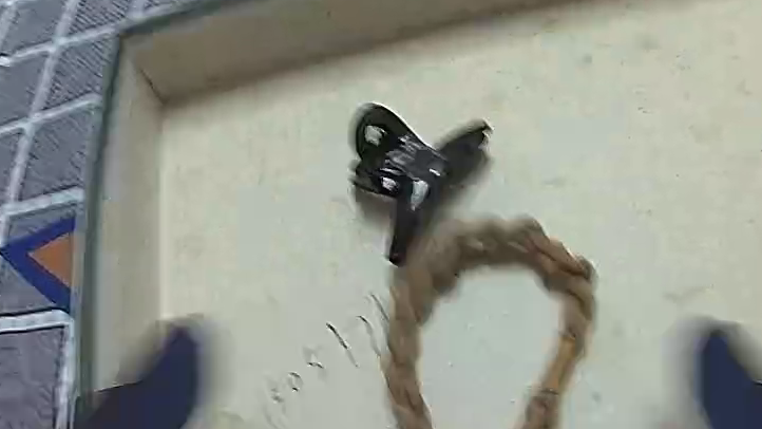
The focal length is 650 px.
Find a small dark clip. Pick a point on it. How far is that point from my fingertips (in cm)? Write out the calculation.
Where the fingertips would meet: pixel (446, 317), depth ≈ 13.1 cm
Small dark clip: pixel (396, 165), depth ≈ 15.6 cm
Ahead = object depth − fingertip depth = 15.6 − 13.1 = 2.5 cm
Right of the fingertips ≈ -1.2 cm
Down from the fingertips ≈ -3.0 cm
Straight-line distance = √(ahead² + right² + down²) = √(2.5² + (-1.2)² + (-3.0)²) = 4.1 cm
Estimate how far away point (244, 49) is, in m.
0.19
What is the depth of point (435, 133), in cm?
18.2
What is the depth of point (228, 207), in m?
0.18
